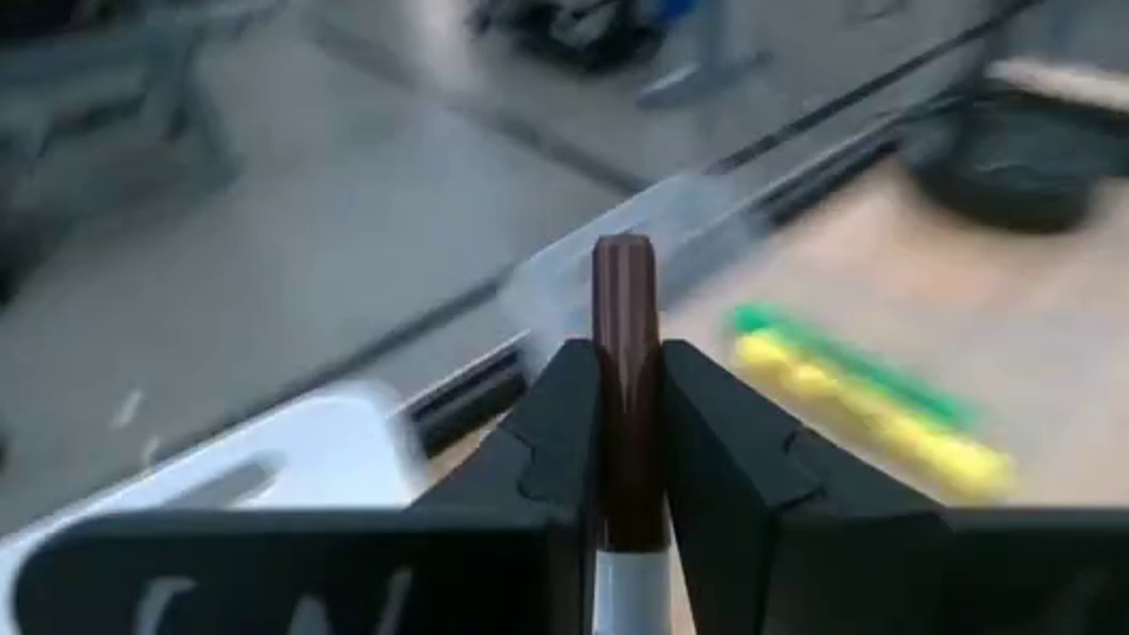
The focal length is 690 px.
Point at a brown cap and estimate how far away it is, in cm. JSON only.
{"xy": [623, 252], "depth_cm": 10.8}
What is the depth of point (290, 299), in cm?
192.9
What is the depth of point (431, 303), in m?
1.867
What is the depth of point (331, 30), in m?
4.072
